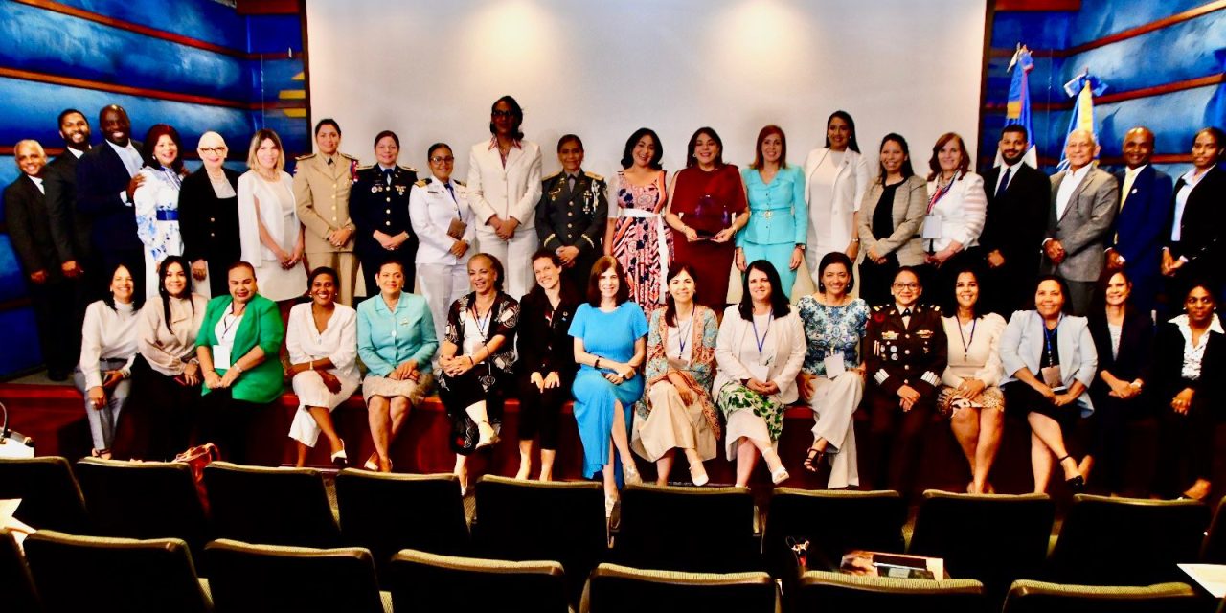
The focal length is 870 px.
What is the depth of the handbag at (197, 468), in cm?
341.5
